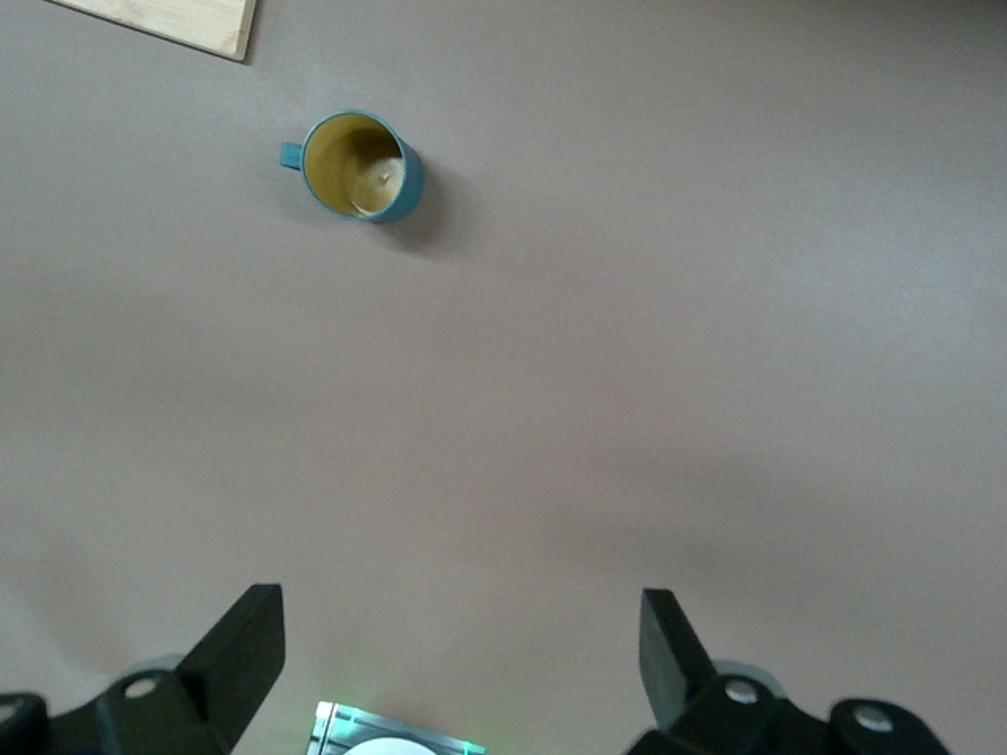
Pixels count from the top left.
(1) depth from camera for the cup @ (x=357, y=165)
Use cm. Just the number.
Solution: 54.6
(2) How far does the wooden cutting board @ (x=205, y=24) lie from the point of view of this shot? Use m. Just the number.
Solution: 0.529
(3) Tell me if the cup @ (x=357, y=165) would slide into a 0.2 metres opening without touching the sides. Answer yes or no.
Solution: yes
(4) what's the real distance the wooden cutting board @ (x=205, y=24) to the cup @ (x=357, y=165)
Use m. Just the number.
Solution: 0.178
